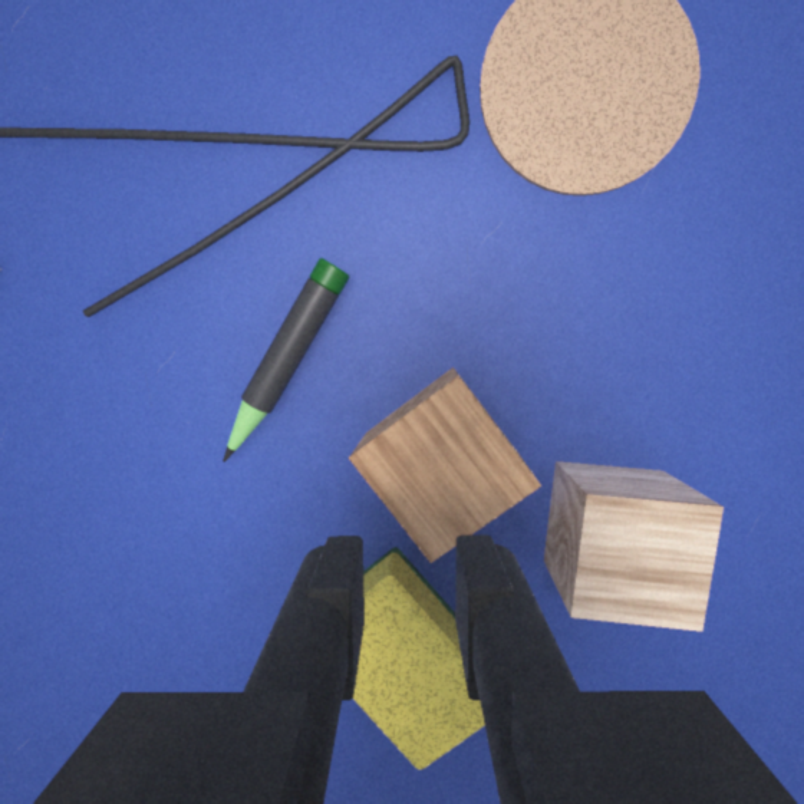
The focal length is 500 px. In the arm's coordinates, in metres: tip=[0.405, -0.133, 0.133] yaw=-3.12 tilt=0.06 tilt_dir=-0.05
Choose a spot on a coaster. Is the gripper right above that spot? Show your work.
Coaster: at (587, 89)
Going straight down, the gripper lands at: (420, 480)
Offset right in the image: about 0.076 m
Offset up in the image: about 0.166 m
Image right, in the arm's axes = (cos(yaw), sin(yaw)) = (cos(-3.12), sin(-3.12)) = (-1.000, -0.022)
Image up, in the arm's axes = (-sin(yaw), cos(yaw)) = (0.022, -1.000)
Move = offset right * image right + offset up * image up = 0.076 * (-1.000, -0.022) + 0.166 * (0.022, -1.000) = (-0.072, -0.168) m
New position = tip + move = (0.405, -0.133) + (-0.072, -0.168) = (0.333, -0.301) m
Length of the move = sqrt((-0.072)^2 + (-0.168)^2) = 0.183 m
Lined up (within 0.02 m)? 0.183 >= 0.02, so no
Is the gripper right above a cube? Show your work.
Cube: at (442, 465)
Going straight down, the gripper lands at: (420, 480)
Offset right in the image: about 0.009 m
Offset up in the image: about 0.006 m
Image right, in the arm's axes = (cos(yaw), sin(yaw)) = (cos(-3.12), sin(-3.12)) = (-1.000, -0.022)
Image up, in the arm's axes = (-sin(yaw), cos(yaw)) = (0.022, -1.000)
Move = offset right * image right + offset up * image up = 0.009 * (-1.000, -0.022) + 0.006 * (0.022, -1.000) = (-0.009, -0.006) m
New position = tip + move = (0.405, -0.133) + (-0.009, -0.006) = (0.396, -0.139) m
Length of the move = sqrt((-0.009)^2 + (-0.006)^2) = 0.011 m
Lined up (within 0.02 m)? 0.011 < 0.02, so yes
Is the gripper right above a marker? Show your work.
Marker: at (287, 349)
Going straight down, the gripper lands at: (420, 480)
Offset right in the image: about -0.064 m
Offset up in the image: about 0.052 m
Image right, in the arm's axes = (cos(yaw), sin(yaw)) = (cos(-3.12), sin(-3.12)) = (-1.000, -0.022)
Image up, in the arm's axes = (-sin(yaw), cos(yaw)) = (0.022, -1.000)
Move = offset right * image right + offset up * image up = -0.064 * (-1.000, -0.022) + 0.052 * (0.022, -1.000) = (0.065, -0.051) m
New position = tip + move = (0.405, -0.133) + (0.065, -0.051) = (0.470, -0.184) m
Length of the move = sqrt(0.065^2 + (-0.051)^2) = 0.083 m
Lined up (within 0.02 m)? 0.083 >= 0.02, so no
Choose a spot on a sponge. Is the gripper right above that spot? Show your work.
Sponge: at (412, 664)
Going straight down, the gripper lands at: (420, 480)
Offset right in the image: about -0.005 m
Offset up in the image: about -0.096 m
Image right, in the arm's axes = (cos(yaw), sin(yaw)) = (cos(-3.12), sin(-3.12)) = (-1.000, -0.022)
Image up, in the arm's axes = (-sin(yaw), cos(yaw)) = (0.022, -1.000)
Move = offset right * image right + offset up * image up = -0.005 * (-1.000, -0.022) + (-0.096) * (0.022, -1.000) = (0.003, 0.096) m
New position = tip + move = (0.405, -0.133) + (0.003, 0.096) = (0.408, -0.037) m
Length of the move = sqrt(0.003^2 + 0.096^2) = 0.096 m
Lined up (within 0.02 m)? 0.096 >= 0.02, so no
